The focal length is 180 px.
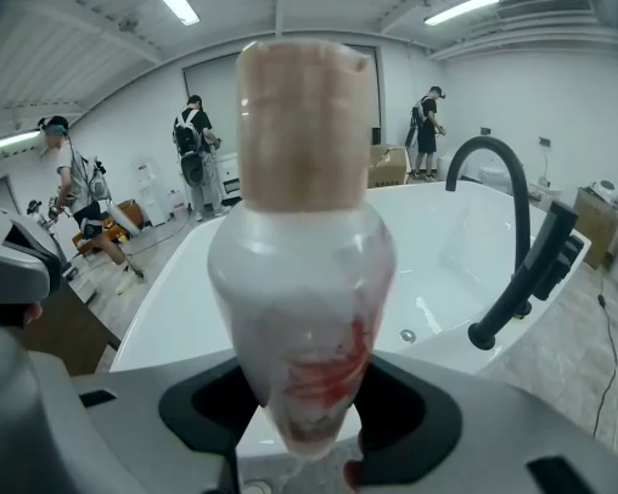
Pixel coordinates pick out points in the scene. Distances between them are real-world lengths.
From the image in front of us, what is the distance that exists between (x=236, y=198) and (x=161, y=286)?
9.771ft

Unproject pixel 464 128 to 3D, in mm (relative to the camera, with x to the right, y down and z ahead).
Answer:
(2997, -2376, 2594)

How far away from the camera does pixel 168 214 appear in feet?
10.28

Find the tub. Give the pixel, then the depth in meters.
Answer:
[422,241], 0.907 meters

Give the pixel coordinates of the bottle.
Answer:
(303,278)

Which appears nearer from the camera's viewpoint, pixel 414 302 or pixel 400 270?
pixel 414 302

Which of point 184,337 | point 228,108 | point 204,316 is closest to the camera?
point 184,337

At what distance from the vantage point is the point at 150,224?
3.08 metres

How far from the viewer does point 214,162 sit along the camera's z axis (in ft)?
8.50

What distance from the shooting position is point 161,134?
257.4cm

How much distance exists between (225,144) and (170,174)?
47.32 inches

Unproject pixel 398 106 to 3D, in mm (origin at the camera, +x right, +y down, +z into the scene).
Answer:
(1708, -2761, 2891)

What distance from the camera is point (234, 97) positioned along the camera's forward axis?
261.6 centimetres

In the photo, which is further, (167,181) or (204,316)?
(167,181)

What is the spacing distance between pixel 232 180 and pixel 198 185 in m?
0.54

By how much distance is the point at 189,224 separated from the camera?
2.65 m

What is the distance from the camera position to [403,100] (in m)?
2.83

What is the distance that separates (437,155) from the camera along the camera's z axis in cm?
330.4

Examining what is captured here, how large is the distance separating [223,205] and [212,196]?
30.1cm
